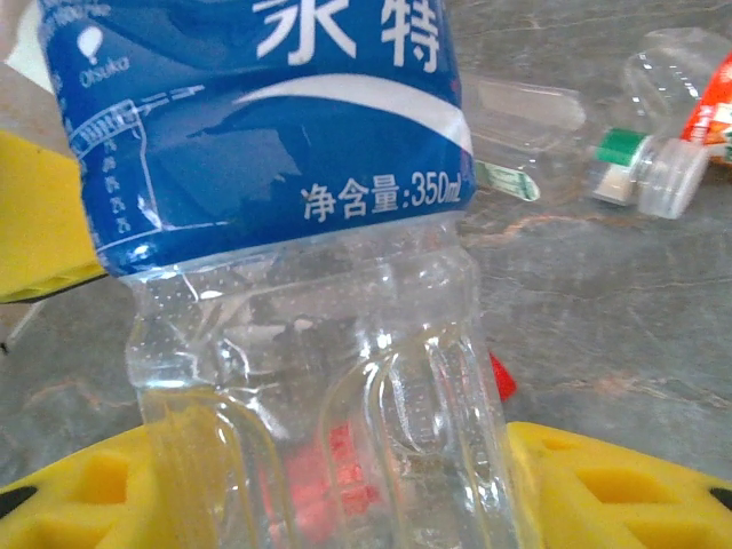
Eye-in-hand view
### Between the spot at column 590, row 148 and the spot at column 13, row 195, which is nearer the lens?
spot at column 13, row 195

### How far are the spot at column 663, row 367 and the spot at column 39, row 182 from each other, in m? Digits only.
0.283

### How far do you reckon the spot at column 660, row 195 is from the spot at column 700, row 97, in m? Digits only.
0.054

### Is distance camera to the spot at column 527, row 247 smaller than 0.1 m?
No.

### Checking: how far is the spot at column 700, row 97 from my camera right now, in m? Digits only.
0.227

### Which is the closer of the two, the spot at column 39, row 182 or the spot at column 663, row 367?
spot at column 39, row 182

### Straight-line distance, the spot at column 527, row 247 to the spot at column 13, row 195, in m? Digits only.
0.261

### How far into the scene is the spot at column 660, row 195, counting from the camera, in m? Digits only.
0.227

